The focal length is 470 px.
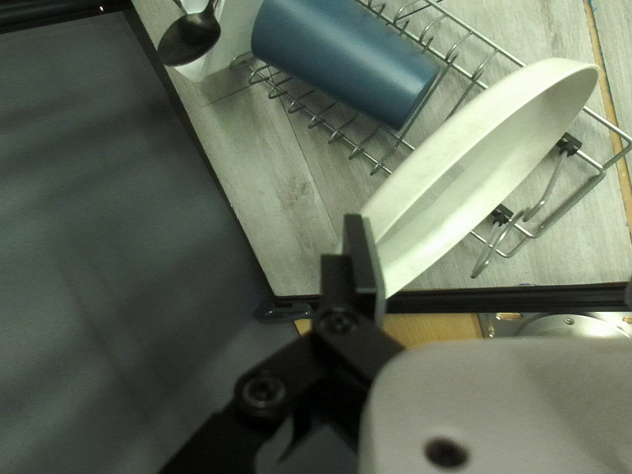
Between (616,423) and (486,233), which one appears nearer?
(616,423)

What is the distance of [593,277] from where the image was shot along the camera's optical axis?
1.519 feet

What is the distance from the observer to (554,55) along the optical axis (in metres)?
0.389

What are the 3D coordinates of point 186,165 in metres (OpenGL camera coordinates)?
(-0.187, 0.103, -0.680)

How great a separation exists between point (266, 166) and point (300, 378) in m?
0.529

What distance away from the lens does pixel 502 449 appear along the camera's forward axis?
6.5 centimetres

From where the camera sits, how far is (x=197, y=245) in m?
0.673

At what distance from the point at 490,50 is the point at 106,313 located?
49.4cm

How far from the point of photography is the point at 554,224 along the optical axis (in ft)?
1.502

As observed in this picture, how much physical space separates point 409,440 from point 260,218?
0.609 meters

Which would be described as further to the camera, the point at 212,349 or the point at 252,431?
the point at 212,349

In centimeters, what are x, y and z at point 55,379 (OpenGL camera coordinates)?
(-27.5, -15.1, -49.7)

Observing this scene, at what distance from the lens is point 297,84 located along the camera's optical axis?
1.719ft

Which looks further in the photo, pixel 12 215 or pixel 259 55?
pixel 12 215

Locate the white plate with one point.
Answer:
(464,176)

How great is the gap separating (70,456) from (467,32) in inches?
22.36

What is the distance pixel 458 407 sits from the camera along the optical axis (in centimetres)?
7.1

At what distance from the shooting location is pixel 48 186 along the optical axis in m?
0.541
